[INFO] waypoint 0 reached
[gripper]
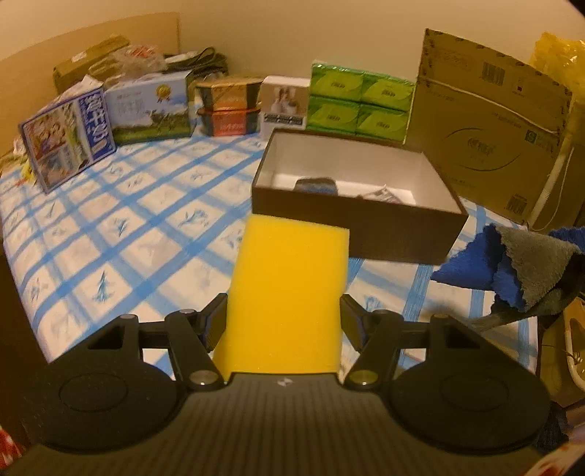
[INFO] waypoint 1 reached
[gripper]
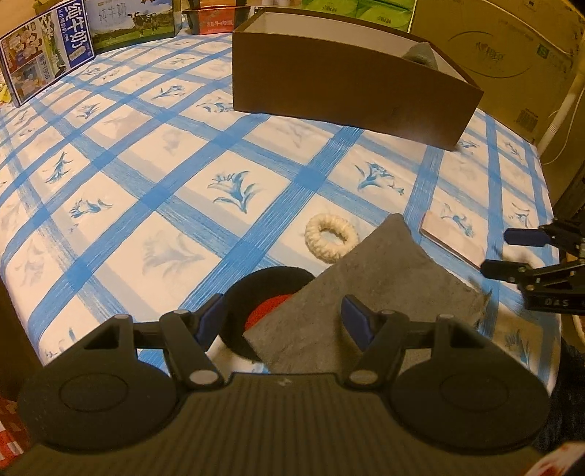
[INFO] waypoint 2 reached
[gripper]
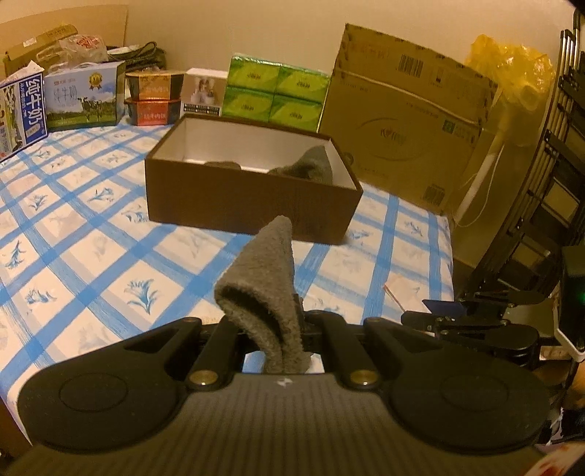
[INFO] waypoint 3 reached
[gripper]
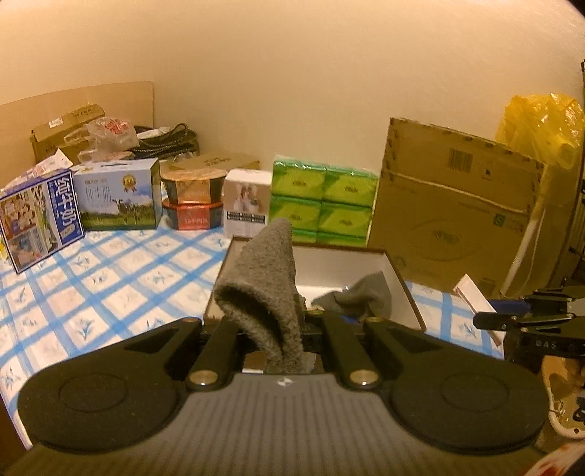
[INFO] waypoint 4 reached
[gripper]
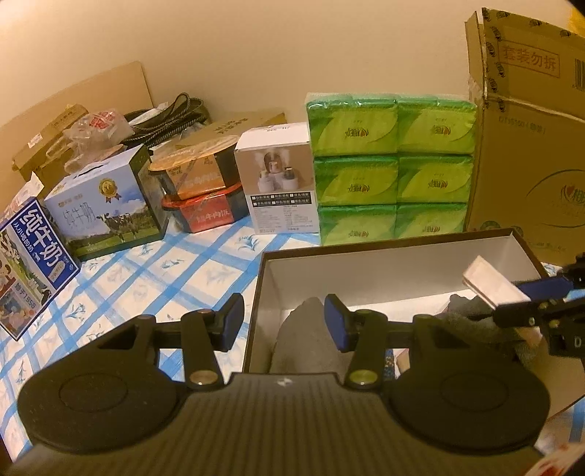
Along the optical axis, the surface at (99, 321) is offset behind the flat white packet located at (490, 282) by 0.25 m.
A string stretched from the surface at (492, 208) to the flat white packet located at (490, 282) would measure 0.27 m.
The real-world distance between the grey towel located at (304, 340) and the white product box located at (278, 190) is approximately 0.28 m.
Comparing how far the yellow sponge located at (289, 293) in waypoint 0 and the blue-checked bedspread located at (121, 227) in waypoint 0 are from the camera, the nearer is the yellow sponge.
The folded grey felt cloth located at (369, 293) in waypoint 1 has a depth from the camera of 0.20 m.
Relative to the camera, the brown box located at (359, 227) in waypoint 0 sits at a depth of 0.40 m.
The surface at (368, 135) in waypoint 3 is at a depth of 1.09 m.
